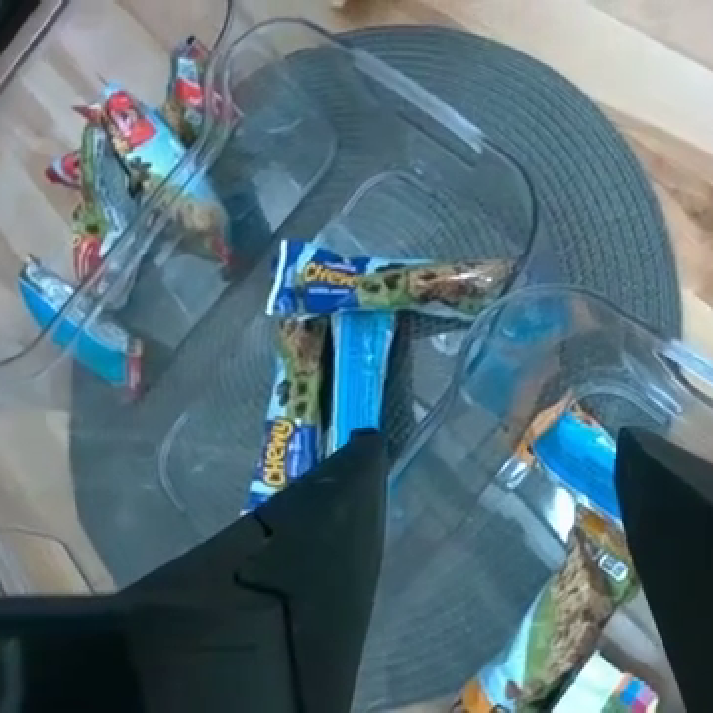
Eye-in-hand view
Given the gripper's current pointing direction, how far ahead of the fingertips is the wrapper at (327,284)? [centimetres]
20.0cm

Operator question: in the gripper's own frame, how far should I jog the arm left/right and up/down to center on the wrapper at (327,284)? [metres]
0.070m left, then 0.022m down

